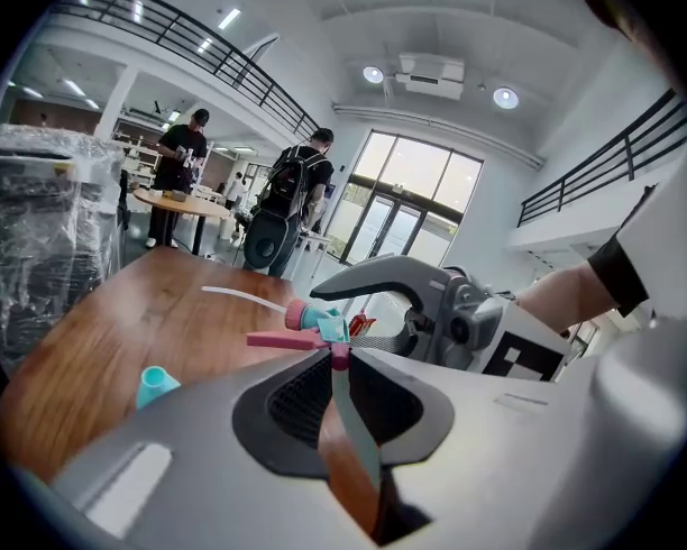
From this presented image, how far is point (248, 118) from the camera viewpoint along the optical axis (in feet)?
7.84

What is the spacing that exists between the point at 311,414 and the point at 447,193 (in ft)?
16.07

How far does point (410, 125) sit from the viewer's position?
3414 millimetres

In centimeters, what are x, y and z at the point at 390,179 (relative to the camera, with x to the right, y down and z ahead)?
(127.5, -258.9, 411.6)

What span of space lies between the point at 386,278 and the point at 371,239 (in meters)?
4.55

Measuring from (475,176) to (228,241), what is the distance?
19.186ft

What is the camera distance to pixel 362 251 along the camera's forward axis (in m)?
4.64

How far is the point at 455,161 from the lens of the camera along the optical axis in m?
3.41

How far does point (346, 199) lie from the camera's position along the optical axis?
462.8 centimetres

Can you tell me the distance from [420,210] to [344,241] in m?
2.23

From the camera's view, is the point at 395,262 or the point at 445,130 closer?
the point at 395,262

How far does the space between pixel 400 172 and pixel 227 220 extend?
428.2 centimetres

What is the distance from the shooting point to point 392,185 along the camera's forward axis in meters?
4.13

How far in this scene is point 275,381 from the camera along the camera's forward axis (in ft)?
0.23

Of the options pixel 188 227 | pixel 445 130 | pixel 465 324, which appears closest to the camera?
pixel 465 324

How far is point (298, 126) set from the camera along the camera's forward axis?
3.46 metres

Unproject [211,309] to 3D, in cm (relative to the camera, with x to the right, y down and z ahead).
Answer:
(-33.9, 9.2, 36.9)

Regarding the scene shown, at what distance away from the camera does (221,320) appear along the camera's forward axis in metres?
0.36

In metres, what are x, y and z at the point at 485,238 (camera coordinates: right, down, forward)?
(3.217, -0.786, 3.150)

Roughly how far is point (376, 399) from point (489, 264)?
14.766 ft

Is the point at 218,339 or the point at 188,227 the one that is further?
the point at 188,227

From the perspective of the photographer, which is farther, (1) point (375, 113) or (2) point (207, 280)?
(1) point (375, 113)

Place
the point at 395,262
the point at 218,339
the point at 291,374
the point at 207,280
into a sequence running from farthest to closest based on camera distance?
the point at 207,280 → the point at 218,339 → the point at 395,262 → the point at 291,374
